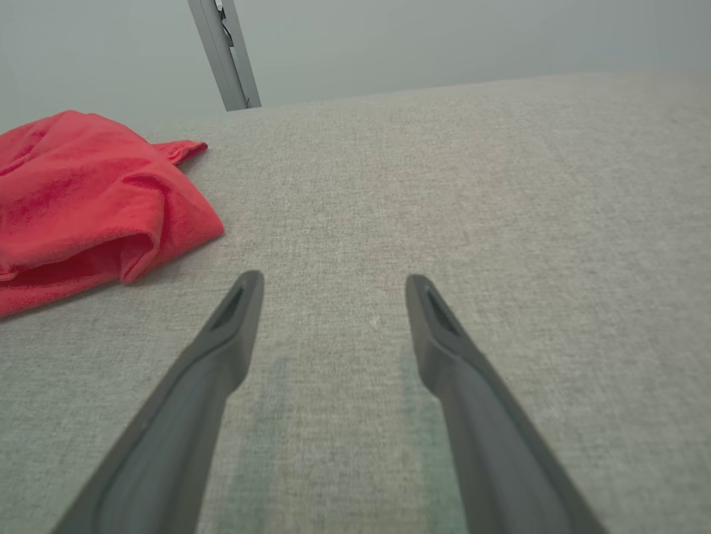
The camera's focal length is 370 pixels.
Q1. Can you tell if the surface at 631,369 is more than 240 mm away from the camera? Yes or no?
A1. no

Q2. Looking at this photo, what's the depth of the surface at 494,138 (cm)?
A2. 22.9 cm

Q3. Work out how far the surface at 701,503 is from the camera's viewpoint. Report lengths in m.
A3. 0.096 m

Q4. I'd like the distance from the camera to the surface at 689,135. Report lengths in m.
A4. 0.216 m

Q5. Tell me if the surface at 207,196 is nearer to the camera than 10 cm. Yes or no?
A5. no

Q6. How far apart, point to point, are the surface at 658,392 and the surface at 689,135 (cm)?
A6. 18.7 cm

